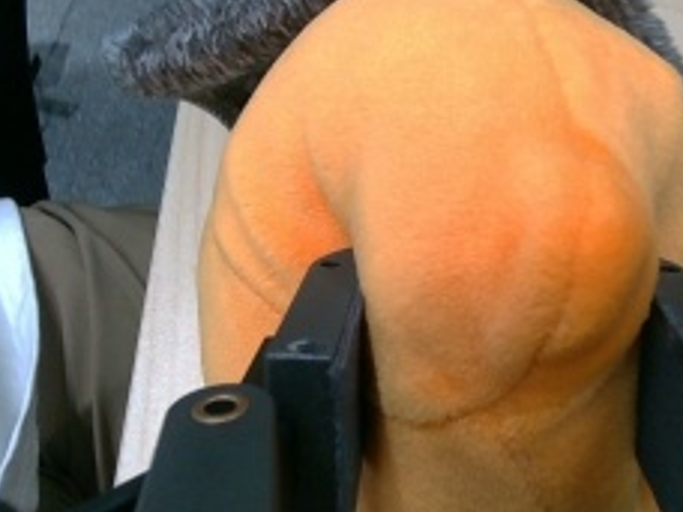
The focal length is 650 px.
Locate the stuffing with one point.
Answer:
(483,193)

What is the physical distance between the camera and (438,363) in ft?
0.248

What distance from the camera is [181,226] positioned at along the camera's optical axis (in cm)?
24.2

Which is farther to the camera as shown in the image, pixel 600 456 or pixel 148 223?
pixel 148 223

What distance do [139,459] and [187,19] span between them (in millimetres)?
118

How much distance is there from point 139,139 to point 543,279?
1277mm

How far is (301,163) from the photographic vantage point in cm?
9.7

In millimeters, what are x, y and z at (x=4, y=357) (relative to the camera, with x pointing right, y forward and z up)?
(-141, 296, -43)

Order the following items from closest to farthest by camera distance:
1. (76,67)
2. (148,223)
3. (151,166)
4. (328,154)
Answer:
(328,154) < (148,223) < (151,166) < (76,67)

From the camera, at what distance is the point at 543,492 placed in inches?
3.09

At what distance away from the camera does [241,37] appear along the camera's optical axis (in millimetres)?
158

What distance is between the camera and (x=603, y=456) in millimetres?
81

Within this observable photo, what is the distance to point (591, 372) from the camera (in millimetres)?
77

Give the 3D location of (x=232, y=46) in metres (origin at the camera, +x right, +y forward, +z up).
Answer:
(-0.026, 0.160, 0.050)

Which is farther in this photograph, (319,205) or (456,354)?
(319,205)

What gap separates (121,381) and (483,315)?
0.886 feet

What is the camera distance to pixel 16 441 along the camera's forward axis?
0.277m
